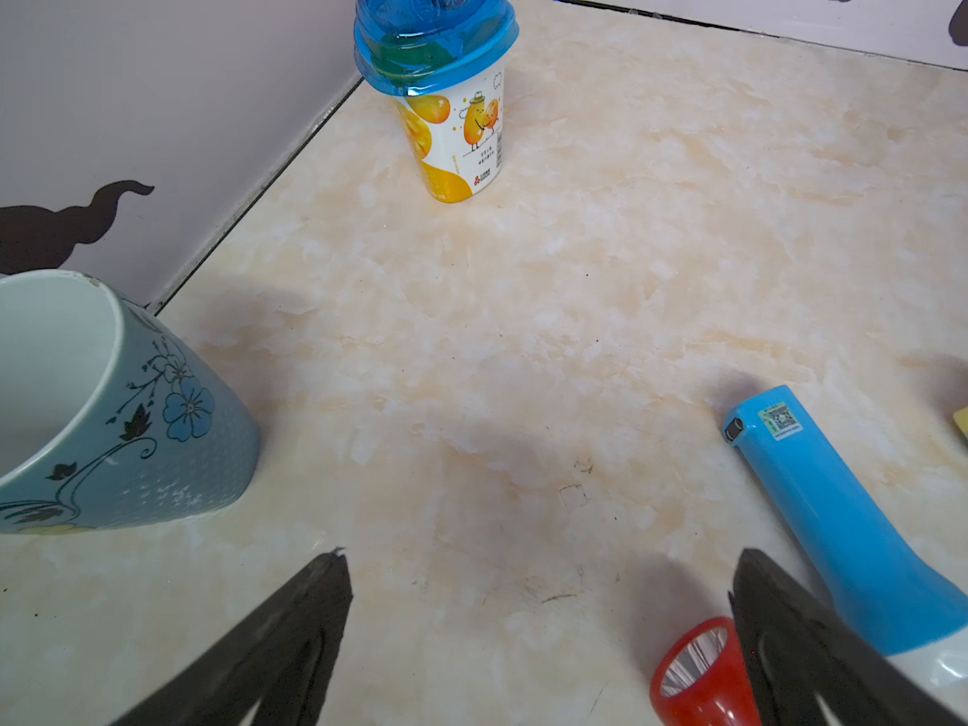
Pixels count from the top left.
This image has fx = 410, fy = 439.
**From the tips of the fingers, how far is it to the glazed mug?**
14.4 cm

